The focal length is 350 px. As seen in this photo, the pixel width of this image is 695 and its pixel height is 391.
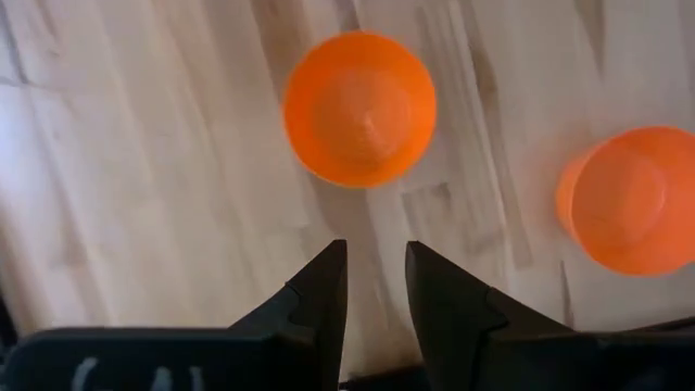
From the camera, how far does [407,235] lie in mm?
328

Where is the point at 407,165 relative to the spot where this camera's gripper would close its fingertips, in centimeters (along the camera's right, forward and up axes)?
(3.8, 18.9, 4.7)

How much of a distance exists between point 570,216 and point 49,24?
0.49m

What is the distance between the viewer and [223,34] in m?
0.31

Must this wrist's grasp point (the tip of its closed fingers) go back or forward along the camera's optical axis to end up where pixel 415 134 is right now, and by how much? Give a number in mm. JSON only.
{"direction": "forward", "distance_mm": 197}

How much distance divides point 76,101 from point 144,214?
0.12 meters

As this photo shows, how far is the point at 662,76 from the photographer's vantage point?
11.99 inches

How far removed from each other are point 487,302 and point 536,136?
29.3cm

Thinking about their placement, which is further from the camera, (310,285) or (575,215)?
(575,215)

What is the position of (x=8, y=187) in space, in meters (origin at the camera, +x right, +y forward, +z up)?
(-0.329, 0.335, 0.011)

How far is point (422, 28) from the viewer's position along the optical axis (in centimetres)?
30.7

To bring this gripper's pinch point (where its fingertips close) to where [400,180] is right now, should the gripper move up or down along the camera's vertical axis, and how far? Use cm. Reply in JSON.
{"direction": "up", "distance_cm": 3.6}

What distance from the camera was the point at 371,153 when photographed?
0.32 meters

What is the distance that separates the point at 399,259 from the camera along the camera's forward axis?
1.085 ft

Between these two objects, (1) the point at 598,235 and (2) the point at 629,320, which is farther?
(2) the point at 629,320

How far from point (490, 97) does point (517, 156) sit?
0.06 m

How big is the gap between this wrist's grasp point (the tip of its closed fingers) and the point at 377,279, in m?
0.23

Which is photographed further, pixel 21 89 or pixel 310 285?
pixel 21 89

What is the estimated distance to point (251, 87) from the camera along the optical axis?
318mm

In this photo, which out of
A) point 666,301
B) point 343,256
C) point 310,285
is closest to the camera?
point 310,285

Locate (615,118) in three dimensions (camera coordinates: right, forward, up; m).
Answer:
(0.236, 0.310, 0.071)

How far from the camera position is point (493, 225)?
0.32 metres

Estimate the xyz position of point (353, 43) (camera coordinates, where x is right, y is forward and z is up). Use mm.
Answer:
(2, 278, 123)

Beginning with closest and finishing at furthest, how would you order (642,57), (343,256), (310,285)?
(310,285) < (343,256) < (642,57)

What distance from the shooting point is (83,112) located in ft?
1.07

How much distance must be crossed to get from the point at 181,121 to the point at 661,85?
0.43m

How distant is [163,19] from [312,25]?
13.5 cm
